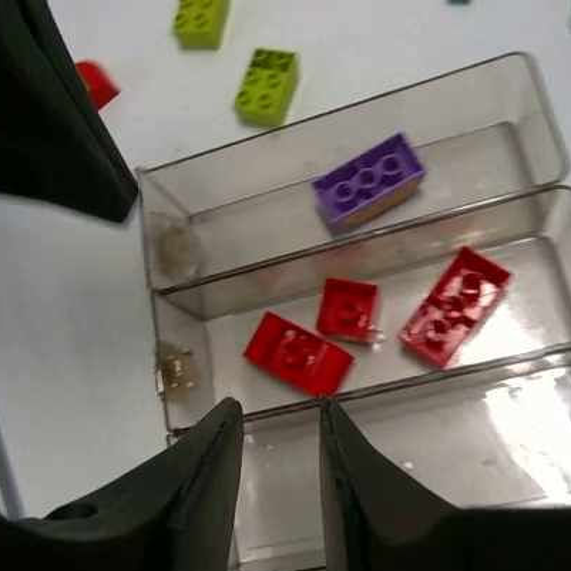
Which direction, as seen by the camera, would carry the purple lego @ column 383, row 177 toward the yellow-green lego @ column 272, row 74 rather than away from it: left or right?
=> Left
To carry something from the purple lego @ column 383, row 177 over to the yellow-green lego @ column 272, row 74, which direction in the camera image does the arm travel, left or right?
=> Left
